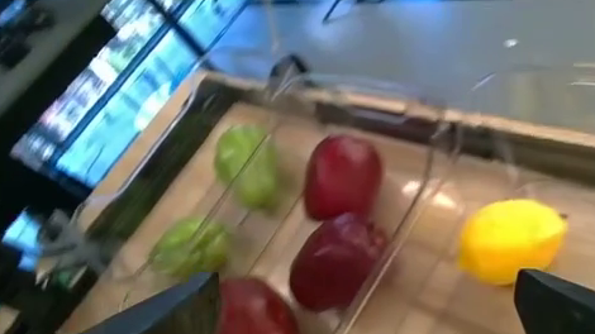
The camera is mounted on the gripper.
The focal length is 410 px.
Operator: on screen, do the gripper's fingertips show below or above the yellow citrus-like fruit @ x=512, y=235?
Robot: In the picture, the gripper's fingertips are below the yellow citrus-like fruit @ x=512, y=235.
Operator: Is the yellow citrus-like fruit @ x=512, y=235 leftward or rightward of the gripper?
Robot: From what I can see, right.
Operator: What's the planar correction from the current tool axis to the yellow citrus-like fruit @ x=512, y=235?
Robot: Go 9.7 cm right and 4.5 cm down.
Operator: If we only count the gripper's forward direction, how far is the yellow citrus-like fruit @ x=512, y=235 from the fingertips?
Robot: I'd say 14.1 cm.
